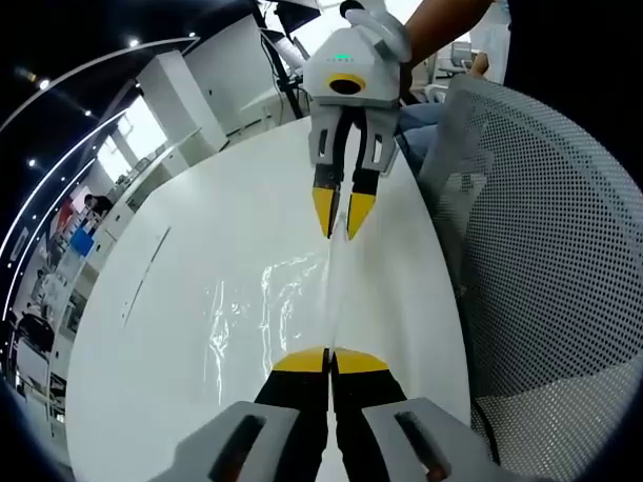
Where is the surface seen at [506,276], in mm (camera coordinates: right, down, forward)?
(159, 30, 141)

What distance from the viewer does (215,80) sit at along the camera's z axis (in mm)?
3304

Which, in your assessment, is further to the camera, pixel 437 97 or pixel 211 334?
pixel 437 97

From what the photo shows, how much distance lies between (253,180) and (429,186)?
0.378 meters

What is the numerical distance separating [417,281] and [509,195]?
125mm

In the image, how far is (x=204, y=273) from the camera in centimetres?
32.7

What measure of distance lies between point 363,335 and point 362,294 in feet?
0.143

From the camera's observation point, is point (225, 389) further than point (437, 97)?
No

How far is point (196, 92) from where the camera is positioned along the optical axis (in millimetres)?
2926

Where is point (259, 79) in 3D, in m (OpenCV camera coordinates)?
(-1.229, -3.156, 3.401)

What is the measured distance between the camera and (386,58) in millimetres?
114

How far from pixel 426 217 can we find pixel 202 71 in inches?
204.70

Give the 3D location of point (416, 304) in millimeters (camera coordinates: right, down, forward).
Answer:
(89, 60, 191)

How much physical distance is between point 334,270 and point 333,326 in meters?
0.066

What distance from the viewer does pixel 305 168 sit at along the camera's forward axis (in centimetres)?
43.3

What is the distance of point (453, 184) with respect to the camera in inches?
8.99

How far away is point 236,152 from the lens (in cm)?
72.5

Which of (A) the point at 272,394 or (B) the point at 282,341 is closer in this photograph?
(A) the point at 272,394

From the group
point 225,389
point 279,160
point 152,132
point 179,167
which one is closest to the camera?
point 225,389

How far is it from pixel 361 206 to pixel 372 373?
5.83 inches

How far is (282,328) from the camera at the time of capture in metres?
0.221

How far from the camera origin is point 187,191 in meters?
0.654

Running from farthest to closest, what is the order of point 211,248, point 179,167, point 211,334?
point 179,167
point 211,248
point 211,334
